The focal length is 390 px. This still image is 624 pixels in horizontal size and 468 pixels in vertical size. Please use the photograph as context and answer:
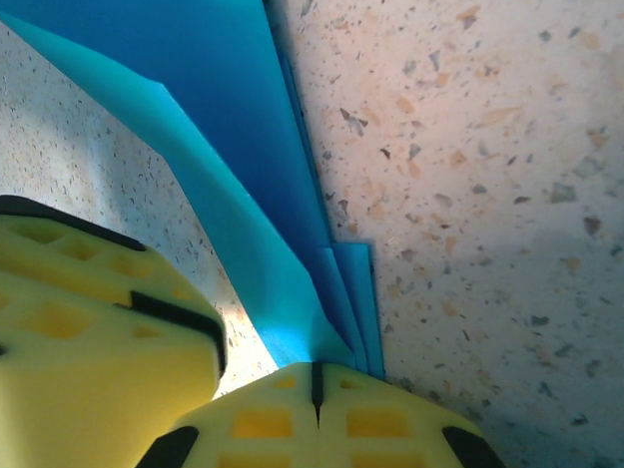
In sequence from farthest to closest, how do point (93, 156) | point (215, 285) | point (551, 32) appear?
point (93, 156) → point (215, 285) → point (551, 32)

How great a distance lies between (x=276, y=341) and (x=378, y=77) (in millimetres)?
66

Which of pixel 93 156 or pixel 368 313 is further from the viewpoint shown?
pixel 93 156

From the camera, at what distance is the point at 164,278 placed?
0.095m

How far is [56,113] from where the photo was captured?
171 mm

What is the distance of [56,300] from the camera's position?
7.1 cm

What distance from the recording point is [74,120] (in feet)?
0.524

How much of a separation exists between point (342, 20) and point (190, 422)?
0.075 metres

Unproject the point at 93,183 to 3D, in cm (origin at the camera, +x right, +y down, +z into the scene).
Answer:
(-9.0, -2.1, 16.1)

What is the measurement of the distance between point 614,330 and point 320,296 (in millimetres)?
50

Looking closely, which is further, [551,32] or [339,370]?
[339,370]

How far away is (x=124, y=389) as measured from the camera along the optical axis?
0.066m

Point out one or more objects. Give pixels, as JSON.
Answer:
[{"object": "plane", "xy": [244, 196]}]

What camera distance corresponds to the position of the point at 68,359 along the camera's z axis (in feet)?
0.195

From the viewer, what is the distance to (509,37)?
5.5 centimetres

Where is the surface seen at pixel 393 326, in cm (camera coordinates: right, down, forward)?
(1.6, 1.9, 7.8)

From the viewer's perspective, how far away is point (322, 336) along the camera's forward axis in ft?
0.283

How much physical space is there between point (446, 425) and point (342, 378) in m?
0.024
